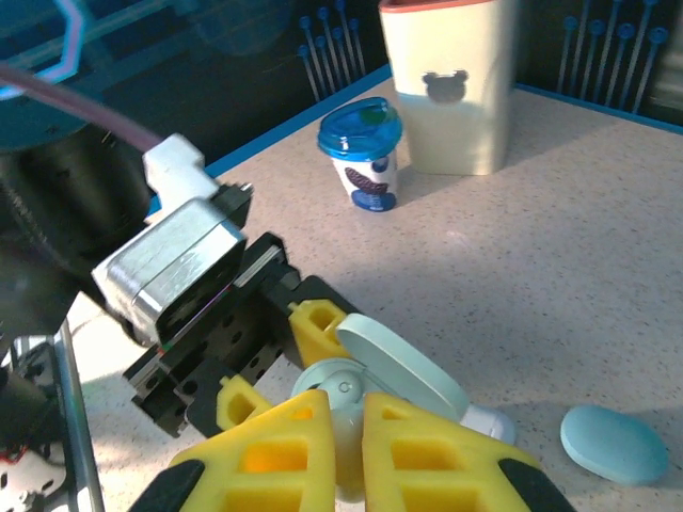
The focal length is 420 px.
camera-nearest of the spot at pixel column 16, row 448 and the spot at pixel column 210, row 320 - The spot at pixel column 210, row 320.
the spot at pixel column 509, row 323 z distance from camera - 0.372 m.
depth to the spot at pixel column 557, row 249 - 0.415 m.
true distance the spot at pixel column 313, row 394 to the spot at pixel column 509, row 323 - 0.325 m.
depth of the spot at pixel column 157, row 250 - 0.130 m.
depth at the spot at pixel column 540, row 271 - 0.401 m.
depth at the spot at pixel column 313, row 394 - 0.088 m.
